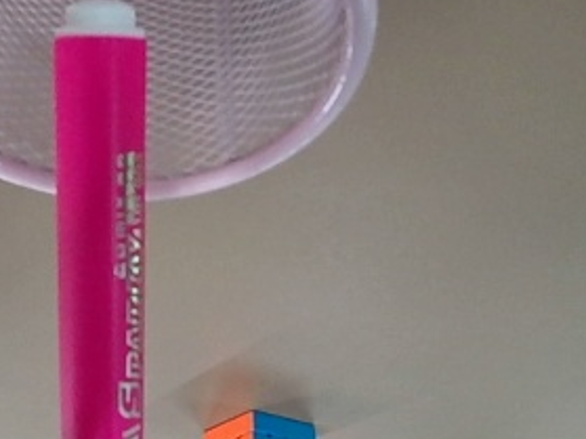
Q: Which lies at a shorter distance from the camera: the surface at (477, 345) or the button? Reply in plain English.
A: I can't see the button here.
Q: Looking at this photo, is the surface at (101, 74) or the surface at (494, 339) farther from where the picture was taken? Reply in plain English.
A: The surface at (494, 339) is the farther one.
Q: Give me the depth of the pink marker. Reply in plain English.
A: Around 12.1 cm.
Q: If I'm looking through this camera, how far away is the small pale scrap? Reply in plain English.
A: I can't spot any small pale scrap.
